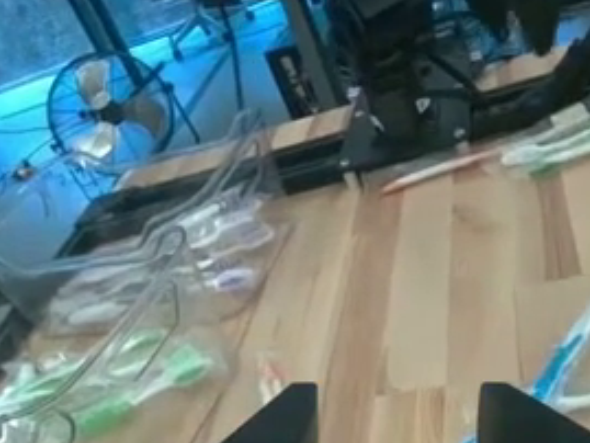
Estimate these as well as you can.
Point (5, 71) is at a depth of 198.3 inches.
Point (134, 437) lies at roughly 18.8 inches from the camera.
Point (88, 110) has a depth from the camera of 133.5 inches.
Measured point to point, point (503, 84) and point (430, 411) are 17.3 inches apart.
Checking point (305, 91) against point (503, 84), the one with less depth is point (503, 84).
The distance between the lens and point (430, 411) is 15.5 inches.
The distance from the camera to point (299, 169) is 27.8 inches.
